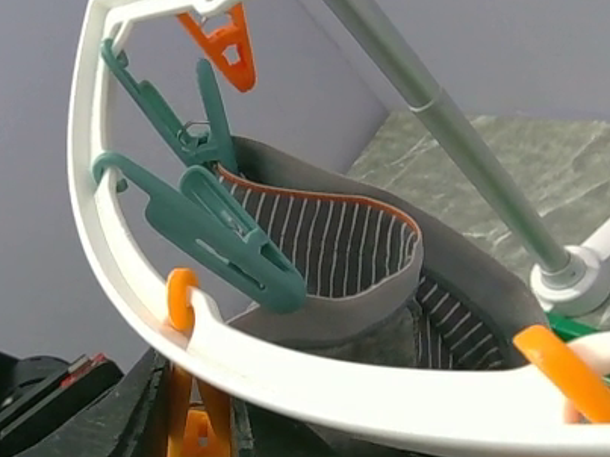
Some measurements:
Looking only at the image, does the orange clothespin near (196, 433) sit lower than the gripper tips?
Yes.

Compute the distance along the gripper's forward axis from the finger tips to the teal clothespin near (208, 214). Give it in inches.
Roughly 1.8 inches ahead of the tips.

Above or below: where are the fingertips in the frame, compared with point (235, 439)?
The fingertips appear above point (235, 439) in the frame.

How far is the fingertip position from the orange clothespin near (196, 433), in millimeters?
Roughly 20 millimeters.

